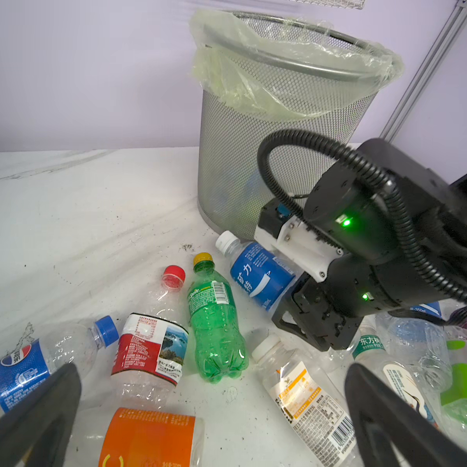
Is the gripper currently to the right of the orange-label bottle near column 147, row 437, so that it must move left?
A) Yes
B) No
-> A
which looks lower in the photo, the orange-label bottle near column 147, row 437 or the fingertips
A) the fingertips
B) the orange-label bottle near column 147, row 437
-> B
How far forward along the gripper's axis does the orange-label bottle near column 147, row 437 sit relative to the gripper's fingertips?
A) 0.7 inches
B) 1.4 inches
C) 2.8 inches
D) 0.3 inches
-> C
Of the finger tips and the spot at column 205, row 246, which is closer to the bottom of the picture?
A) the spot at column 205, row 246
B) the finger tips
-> B
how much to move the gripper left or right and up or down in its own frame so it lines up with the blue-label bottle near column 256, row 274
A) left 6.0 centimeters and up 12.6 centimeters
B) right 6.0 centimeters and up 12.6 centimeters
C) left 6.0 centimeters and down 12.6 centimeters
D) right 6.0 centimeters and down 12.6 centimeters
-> D
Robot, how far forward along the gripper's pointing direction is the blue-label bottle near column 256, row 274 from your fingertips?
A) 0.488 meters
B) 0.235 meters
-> B
